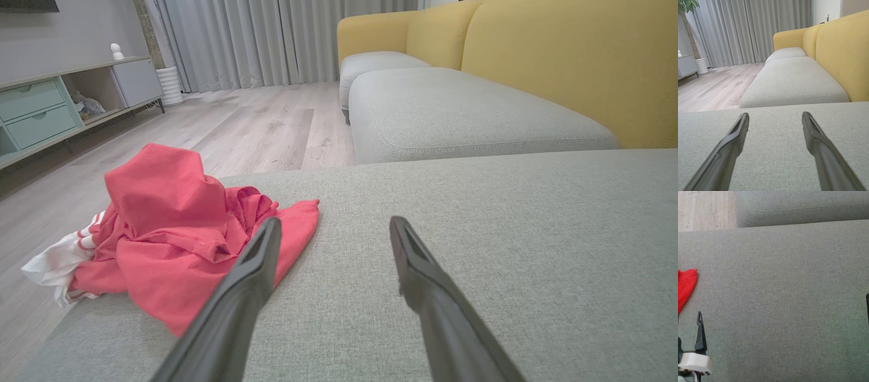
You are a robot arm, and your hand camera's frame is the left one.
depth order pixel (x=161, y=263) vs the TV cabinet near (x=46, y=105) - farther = TV cabinet near (x=46, y=105)
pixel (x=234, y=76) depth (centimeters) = 349
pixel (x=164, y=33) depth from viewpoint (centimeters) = 321
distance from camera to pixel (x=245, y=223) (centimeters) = 29
